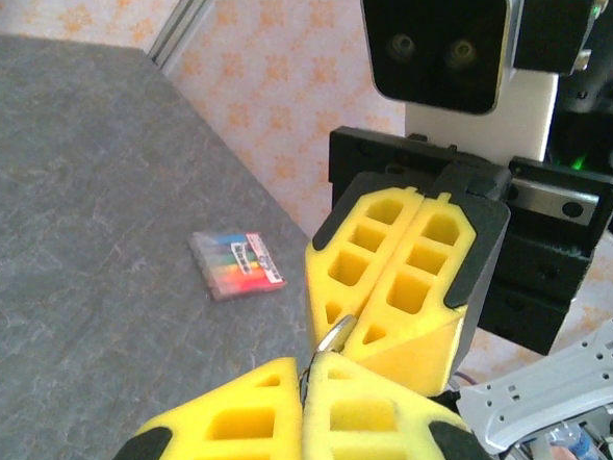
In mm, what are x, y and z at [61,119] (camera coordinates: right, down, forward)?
(-318, -144, 524)

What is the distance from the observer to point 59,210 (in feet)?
1.447

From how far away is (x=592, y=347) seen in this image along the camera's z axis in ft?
1.392

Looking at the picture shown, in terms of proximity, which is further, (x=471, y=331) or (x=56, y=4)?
(x=56, y=4)

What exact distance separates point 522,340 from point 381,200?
81 mm

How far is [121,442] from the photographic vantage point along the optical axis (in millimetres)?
346

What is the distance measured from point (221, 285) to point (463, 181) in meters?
0.426

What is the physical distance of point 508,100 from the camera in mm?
136

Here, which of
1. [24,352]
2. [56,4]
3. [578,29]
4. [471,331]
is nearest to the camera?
[578,29]

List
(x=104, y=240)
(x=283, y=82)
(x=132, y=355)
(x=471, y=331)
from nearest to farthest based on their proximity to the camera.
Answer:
1. (x=471, y=331)
2. (x=132, y=355)
3. (x=104, y=240)
4. (x=283, y=82)

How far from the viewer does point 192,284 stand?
509 millimetres

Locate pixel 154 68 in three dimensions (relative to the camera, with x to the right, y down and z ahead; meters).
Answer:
(-0.289, -0.308, 0.769)

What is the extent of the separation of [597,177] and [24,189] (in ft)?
1.610

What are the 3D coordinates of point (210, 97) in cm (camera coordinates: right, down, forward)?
(-19.5, -27.1, 82.8)

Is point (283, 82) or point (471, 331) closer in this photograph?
point (471, 331)

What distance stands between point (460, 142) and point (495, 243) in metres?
0.055

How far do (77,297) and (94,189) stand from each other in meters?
0.151

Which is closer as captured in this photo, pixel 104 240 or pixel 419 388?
pixel 419 388

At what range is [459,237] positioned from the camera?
0.119 meters

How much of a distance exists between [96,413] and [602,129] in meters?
0.413

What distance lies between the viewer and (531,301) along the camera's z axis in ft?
0.486

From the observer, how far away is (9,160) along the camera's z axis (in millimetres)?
436

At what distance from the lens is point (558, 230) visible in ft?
0.464
